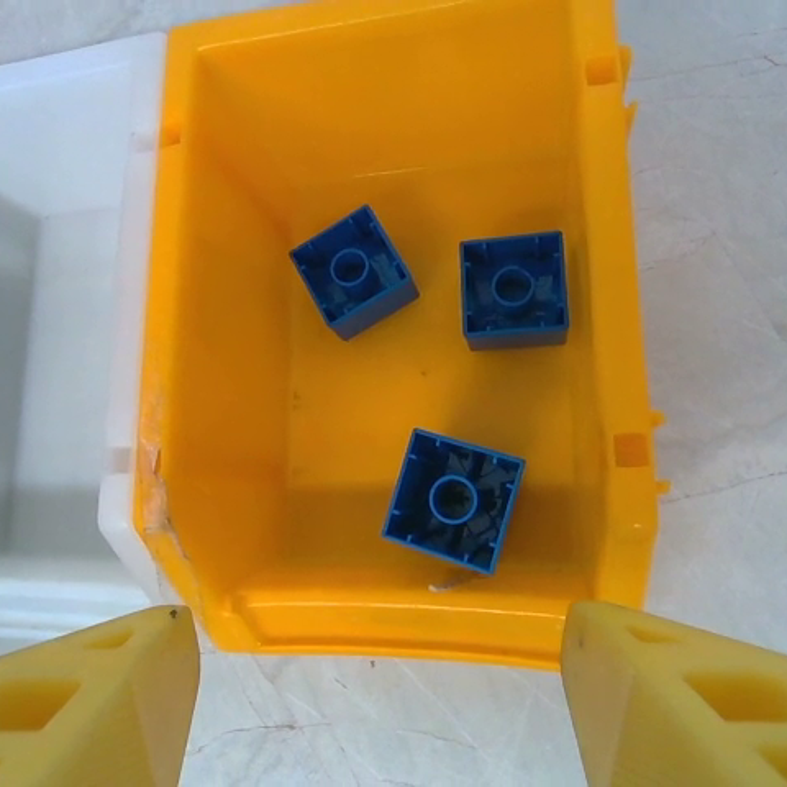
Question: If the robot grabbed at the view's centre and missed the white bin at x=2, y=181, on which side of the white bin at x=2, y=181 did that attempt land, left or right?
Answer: right

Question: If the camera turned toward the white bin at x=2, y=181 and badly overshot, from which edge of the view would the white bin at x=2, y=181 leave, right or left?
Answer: right

